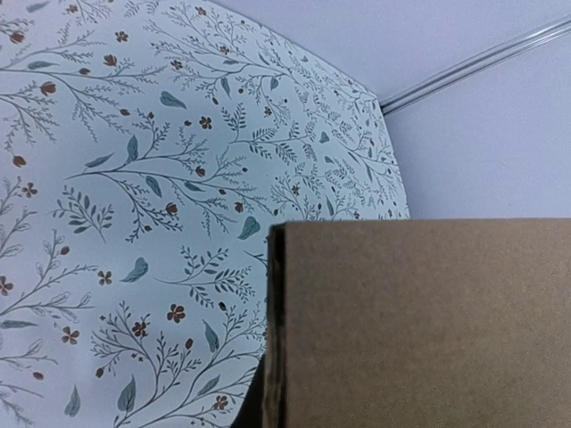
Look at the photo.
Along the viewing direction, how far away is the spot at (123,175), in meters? 0.240 meters
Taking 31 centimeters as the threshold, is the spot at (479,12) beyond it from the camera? yes
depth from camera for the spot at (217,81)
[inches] 13.7 inches
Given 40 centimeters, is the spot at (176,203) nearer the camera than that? yes
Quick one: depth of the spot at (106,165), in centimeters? 23.1 centimeters
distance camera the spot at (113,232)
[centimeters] 22.3 centimeters
